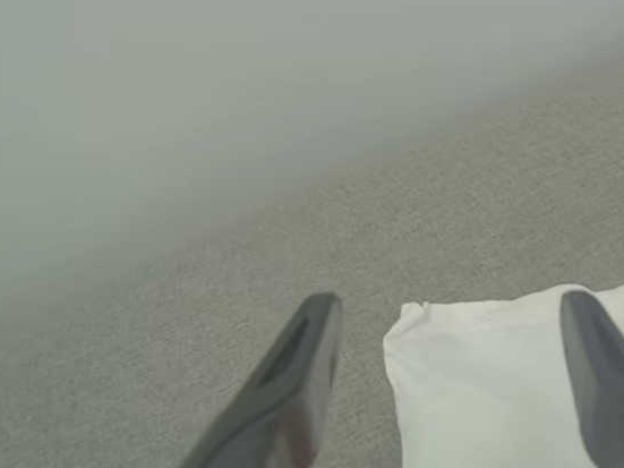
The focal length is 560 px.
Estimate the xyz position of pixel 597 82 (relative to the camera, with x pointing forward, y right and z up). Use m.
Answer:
(0.349, 0.191, 0.106)

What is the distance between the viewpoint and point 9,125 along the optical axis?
0.461 metres

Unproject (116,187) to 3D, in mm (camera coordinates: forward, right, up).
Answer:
(511, -152, 37)

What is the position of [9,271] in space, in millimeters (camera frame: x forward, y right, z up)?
(536, -242, -32)

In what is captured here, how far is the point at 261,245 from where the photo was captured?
33.9cm

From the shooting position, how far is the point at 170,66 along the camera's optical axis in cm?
45.9

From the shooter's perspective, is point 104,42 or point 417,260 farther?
point 104,42

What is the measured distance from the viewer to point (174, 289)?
335mm

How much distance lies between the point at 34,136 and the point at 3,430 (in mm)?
241

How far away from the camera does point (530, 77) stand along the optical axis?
540mm

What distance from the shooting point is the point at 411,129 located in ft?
1.779

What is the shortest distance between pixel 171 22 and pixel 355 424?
32.9cm

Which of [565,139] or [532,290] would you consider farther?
[565,139]

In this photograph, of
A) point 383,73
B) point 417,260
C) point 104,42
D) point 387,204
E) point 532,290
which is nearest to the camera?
point 532,290

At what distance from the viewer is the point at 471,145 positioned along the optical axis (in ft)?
1.125

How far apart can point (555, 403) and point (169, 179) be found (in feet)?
1.286

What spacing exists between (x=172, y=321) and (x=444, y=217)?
0.152 m

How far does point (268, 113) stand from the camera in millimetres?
500

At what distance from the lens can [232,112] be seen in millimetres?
492

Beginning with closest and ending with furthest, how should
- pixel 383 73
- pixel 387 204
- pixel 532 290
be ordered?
pixel 532 290 → pixel 387 204 → pixel 383 73

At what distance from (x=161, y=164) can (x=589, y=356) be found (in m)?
0.463

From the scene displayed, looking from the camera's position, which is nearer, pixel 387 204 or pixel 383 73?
pixel 387 204

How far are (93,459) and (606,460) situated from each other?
247mm
